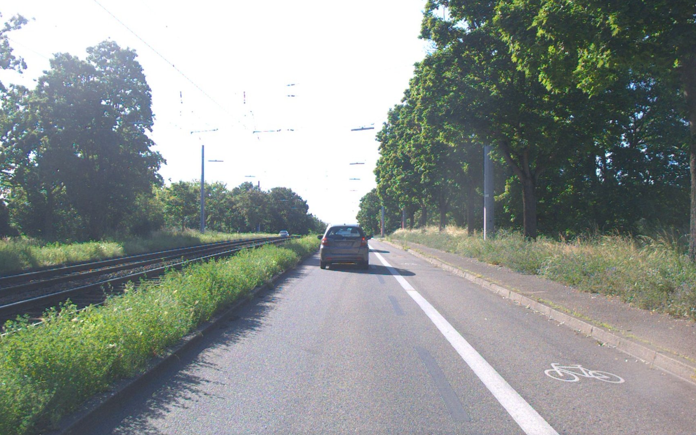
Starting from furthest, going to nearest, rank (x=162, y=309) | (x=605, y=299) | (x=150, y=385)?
1. (x=605, y=299)
2. (x=162, y=309)
3. (x=150, y=385)

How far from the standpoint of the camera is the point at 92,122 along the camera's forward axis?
1663 inches

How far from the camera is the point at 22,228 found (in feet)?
175

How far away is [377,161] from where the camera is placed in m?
60.9

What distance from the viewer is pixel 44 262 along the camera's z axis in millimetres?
21173

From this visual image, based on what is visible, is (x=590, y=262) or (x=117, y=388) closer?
(x=117, y=388)

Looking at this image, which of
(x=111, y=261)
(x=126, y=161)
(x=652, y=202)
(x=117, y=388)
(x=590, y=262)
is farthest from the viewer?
(x=126, y=161)

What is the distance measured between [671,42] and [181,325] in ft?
26.5

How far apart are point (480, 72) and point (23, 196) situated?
41.2 meters

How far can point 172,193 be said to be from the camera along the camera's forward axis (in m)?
70.7

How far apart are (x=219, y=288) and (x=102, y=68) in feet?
137

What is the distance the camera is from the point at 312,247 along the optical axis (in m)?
34.3

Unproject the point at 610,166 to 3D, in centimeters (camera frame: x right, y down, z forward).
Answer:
(1339, -248, 3311)

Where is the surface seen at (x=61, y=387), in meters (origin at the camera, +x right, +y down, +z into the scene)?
(-2.07, 1.17, 4.81)

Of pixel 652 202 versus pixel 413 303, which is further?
pixel 652 202

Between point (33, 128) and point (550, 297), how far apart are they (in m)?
43.6

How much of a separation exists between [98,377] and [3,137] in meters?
55.8

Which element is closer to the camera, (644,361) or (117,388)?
(117,388)

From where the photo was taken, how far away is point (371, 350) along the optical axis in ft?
26.3

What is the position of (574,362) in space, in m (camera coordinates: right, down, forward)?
(2.63, 1.61, 7.54)

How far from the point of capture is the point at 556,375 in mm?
6760

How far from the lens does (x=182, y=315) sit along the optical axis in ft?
26.1

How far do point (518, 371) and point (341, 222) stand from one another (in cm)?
1552
